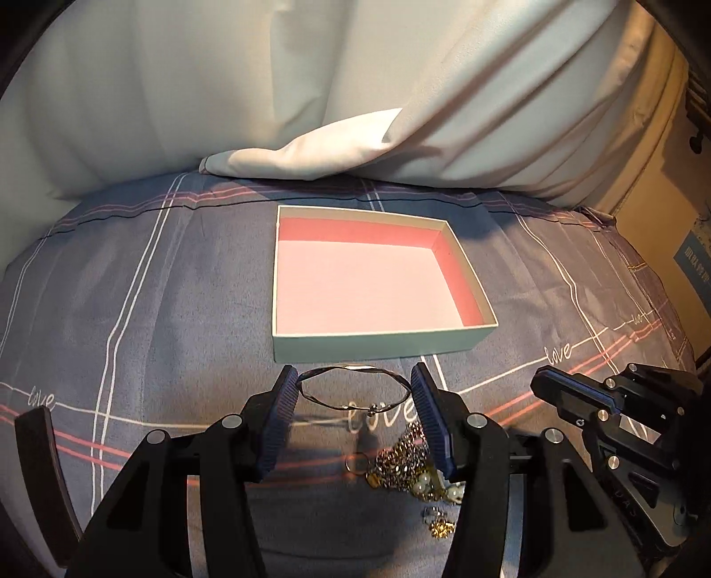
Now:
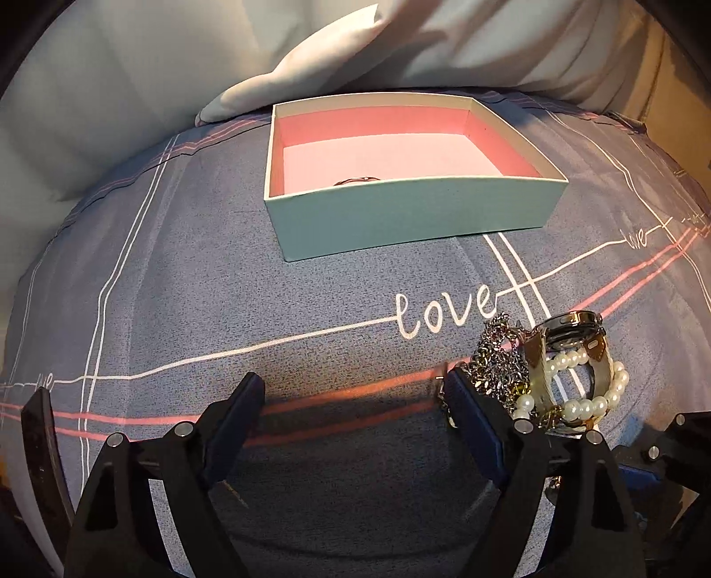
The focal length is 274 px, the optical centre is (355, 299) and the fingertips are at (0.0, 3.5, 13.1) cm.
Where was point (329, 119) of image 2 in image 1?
[323, 225]
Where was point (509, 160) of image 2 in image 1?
[460, 289]
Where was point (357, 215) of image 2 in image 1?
[332, 347]
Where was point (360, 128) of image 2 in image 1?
[346, 236]
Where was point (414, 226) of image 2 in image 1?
[370, 351]
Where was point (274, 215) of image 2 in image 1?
[276, 342]
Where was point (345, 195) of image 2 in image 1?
[329, 339]
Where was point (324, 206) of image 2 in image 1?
[312, 342]
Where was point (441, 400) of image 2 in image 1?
[369, 472]
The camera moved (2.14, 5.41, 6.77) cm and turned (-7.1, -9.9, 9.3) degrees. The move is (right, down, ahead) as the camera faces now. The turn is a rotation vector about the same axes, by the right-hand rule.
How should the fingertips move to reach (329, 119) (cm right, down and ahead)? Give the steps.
In image 1: (323, 225)
Lens distortion: too large to triangulate
Depth ≈ 21.1 cm
Right of the camera ≈ -2.4 cm
Down from the camera ≈ -16.5 cm
From the fingertips = (right, down, depth) − fingertips = (-2.4, -16.5, 21.1) − (0.0, 3.5, 13.1) = (-2.4, -20.0, 8.0) cm
If I closed now, would that point be between the fingertips? no
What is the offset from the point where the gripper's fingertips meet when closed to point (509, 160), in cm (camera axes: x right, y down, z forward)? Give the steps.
In image 1: (460, 289)
Lens distortion: too large to triangulate
Depth ≈ 19.0 cm
Right of the camera ≈ 13.5 cm
Down from the camera ≈ -12.2 cm
From the fingertips = (right, down, depth) − fingertips = (13.5, -12.2, 19.0) − (0.0, 3.5, 13.1) = (13.5, -15.7, 5.9) cm
If I closed now, would that point be between the fingertips? no
